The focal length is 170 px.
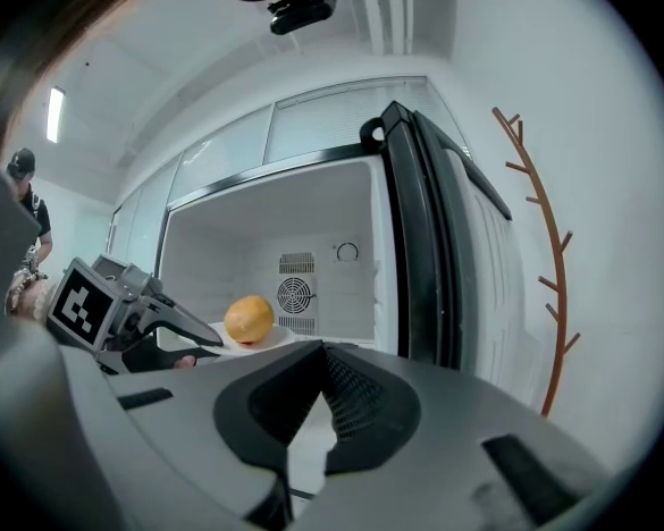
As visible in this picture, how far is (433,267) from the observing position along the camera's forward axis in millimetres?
97

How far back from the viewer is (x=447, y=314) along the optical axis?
0.297 feet

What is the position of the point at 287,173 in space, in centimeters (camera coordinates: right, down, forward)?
(-5.1, -10.7, 17.9)

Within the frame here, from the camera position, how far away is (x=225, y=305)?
367 millimetres

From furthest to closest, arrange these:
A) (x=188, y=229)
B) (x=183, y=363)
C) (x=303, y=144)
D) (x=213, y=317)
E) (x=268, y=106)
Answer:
1. (x=268, y=106)
2. (x=303, y=144)
3. (x=213, y=317)
4. (x=188, y=229)
5. (x=183, y=363)

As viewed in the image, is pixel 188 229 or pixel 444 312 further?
pixel 188 229

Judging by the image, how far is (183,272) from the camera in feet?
0.86

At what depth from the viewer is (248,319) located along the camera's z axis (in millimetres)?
200

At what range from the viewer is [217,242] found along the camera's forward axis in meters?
0.34

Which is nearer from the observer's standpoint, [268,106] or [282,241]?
[282,241]

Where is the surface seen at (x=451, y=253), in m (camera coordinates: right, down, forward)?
(0.074, -0.007, 0.095)

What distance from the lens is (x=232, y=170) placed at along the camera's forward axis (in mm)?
903

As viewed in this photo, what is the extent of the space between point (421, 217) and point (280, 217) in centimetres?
23.8

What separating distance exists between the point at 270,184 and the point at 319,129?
888mm

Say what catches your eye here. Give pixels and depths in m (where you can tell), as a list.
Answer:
- brown coat rack (560, 276)
- fridge door (423, 230): 0.103 m
- fruit (250, 318): 0.202 m

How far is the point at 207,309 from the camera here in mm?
316

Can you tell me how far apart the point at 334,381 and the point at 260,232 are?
1.111 feet

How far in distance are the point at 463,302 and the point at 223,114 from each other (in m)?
2.00
